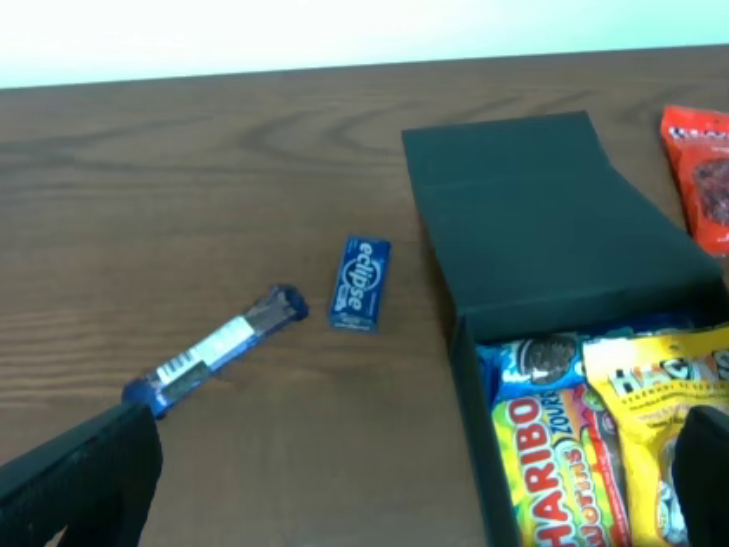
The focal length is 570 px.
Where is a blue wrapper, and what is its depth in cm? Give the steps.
Location: (363, 268)
Endpoints: (351, 328), (367, 238)
Apparent size = √((367 − 351)² + (328 − 238)²) = 91 px
True size ≈ 7.9 cm
Distance from the camera = focal length × true size / apparent size = 570 × 7.9 / 91 = 49.5 cm
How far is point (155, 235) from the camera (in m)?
0.503
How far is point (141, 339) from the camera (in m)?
0.451
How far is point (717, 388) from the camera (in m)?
0.388
